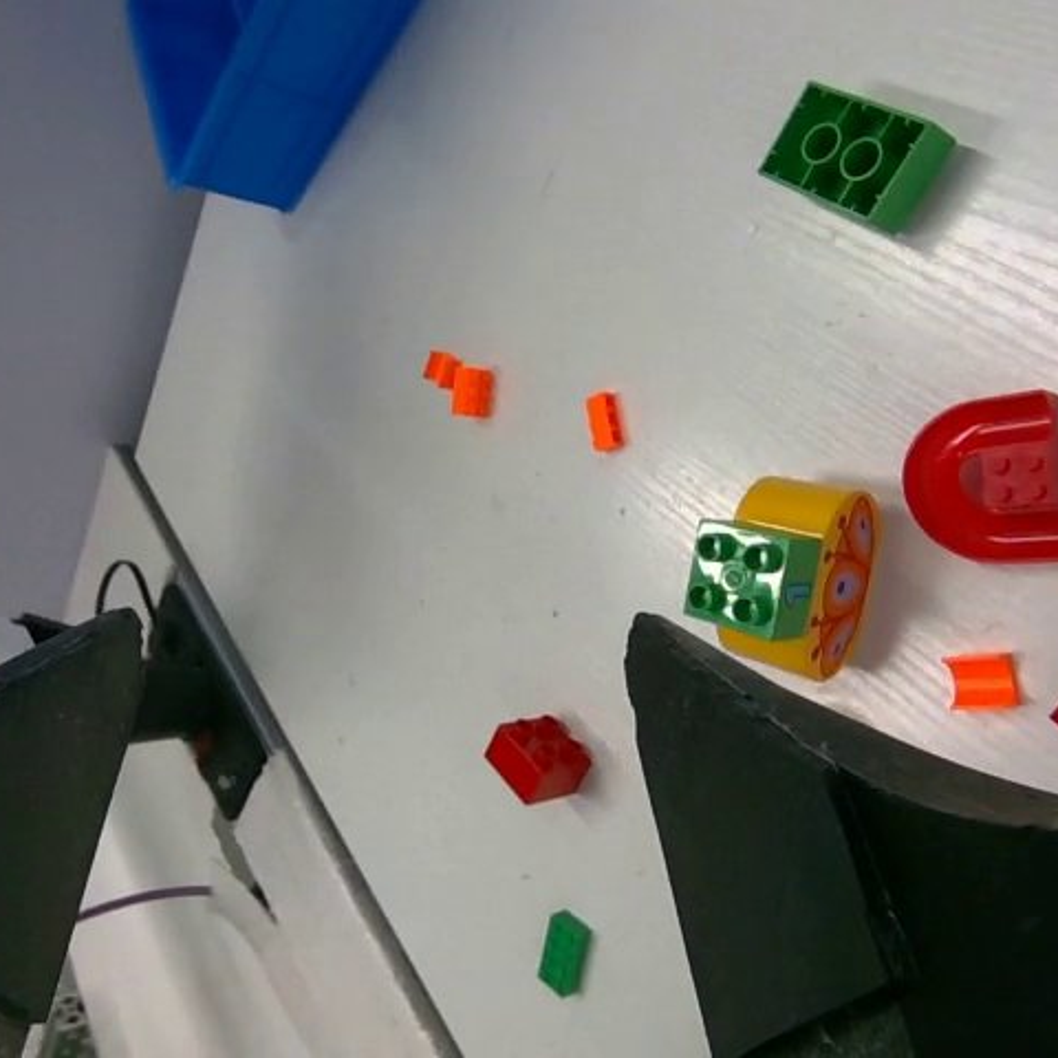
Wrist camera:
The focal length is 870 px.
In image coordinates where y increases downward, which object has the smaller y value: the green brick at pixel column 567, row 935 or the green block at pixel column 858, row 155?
the green block
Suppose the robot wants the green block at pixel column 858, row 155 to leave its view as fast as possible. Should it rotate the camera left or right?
left
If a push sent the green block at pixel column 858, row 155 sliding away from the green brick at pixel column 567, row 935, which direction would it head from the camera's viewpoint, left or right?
right
